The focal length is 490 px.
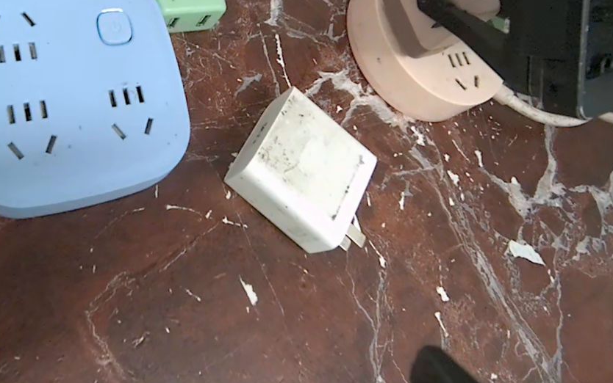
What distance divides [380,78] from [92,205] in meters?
0.18

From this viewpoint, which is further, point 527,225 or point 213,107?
point 527,225

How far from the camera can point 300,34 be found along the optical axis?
0.985ft

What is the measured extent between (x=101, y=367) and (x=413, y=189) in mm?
198

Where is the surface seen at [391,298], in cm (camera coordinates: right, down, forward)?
(4.1, 5.0, 29.6)

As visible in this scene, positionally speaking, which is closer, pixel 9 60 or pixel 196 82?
pixel 9 60

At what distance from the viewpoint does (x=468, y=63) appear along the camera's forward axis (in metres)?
0.32

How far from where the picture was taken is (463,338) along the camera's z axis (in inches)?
12.44

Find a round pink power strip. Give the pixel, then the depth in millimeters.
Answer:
[422, 89], 301 millimeters

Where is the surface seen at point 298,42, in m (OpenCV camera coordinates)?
(-0.006, -0.084, 0.297)

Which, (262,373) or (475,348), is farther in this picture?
(475,348)

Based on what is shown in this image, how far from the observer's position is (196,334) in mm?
234

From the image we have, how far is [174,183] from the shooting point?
24.0 cm

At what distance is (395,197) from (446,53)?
87mm

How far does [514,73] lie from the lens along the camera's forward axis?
0.22m

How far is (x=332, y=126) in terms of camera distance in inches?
10.18

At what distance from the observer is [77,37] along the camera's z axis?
0.20 m

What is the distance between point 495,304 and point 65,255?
245 millimetres
